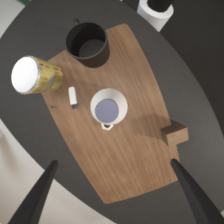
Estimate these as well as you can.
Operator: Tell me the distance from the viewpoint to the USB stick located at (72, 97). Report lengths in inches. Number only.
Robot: 11.6
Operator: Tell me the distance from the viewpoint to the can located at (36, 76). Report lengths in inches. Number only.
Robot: 7.5
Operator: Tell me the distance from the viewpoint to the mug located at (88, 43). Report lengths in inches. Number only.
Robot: 11.0
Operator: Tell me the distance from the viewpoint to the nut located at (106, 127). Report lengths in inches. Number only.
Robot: 11.9
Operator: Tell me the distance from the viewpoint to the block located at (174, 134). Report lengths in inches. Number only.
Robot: 10.3
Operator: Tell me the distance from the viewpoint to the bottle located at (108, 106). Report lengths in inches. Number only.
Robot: 6.2
